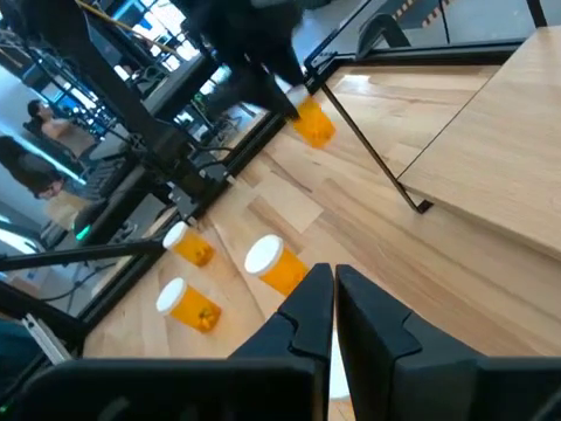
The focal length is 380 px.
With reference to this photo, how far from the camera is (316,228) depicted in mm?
456

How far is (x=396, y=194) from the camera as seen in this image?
0.397 meters

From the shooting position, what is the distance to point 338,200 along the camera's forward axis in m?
0.461

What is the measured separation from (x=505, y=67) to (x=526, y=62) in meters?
0.018

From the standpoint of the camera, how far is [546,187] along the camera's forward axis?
234mm

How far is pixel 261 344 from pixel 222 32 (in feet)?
1.224

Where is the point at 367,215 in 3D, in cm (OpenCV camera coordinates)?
(9.6, 0.6, 40.8)

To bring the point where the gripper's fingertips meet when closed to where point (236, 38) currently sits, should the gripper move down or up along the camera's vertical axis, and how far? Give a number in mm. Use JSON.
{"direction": "up", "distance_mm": 190}

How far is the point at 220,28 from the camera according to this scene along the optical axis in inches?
14.62

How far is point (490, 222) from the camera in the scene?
24.9cm

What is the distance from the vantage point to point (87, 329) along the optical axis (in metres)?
0.751

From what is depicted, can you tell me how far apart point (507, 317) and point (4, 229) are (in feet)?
14.609

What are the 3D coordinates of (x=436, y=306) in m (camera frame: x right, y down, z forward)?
(0.121, 0.075, 0.284)

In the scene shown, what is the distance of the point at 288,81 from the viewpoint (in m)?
0.440

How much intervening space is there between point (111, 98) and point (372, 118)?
389 millimetres

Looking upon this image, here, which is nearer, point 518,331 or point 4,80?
point 518,331

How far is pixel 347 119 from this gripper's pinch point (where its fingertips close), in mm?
216

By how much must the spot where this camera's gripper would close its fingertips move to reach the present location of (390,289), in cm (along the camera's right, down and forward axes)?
(8.0, 4.9, 21.5)

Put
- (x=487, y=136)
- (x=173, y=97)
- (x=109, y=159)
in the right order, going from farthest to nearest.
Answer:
1. (x=109, y=159)
2. (x=173, y=97)
3. (x=487, y=136)

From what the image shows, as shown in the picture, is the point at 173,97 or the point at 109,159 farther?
the point at 109,159

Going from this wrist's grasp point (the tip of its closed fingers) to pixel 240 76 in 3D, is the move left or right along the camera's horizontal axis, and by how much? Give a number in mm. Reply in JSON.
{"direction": "left", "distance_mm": 53}

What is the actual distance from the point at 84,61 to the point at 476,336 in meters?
0.576

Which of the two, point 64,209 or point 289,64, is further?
point 64,209

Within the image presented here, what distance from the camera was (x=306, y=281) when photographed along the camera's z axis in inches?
3.59

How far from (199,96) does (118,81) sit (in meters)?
0.627

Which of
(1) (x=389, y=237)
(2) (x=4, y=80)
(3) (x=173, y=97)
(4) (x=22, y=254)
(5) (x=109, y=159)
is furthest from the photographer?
(2) (x=4, y=80)

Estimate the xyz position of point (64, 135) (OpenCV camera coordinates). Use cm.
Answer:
(-195.4, -68.6, 352.4)
